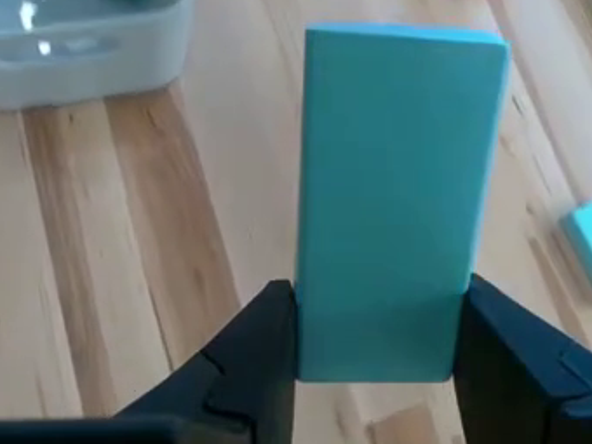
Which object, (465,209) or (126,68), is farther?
(126,68)

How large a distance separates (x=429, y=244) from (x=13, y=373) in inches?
10.33

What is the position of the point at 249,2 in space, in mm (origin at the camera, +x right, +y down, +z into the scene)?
(-30, -142, 362)

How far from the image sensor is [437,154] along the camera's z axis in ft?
0.272

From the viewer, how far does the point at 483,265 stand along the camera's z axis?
1.106 ft

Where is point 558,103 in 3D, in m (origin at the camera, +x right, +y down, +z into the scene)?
(0.179, -0.081, 0.377)

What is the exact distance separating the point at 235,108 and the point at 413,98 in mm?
271

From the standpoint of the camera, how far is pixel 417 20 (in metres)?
0.378

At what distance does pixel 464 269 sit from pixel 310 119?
3.4cm

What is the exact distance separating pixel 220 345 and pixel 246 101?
0.280 m

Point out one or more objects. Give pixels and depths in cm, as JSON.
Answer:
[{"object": "teal bar", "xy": [399, 194], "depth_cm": 8.6}]

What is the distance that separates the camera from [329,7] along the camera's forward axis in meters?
0.370

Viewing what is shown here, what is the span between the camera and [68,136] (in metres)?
0.320

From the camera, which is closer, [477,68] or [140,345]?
[477,68]

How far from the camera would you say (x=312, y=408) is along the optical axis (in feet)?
0.988

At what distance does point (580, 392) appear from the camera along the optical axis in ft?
0.205

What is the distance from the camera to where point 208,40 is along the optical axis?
13.79 inches

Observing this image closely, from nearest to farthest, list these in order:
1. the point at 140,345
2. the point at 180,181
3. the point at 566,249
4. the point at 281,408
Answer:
the point at 281,408 < the point at 140,345 < the point at 180,181 < the point at 566,249
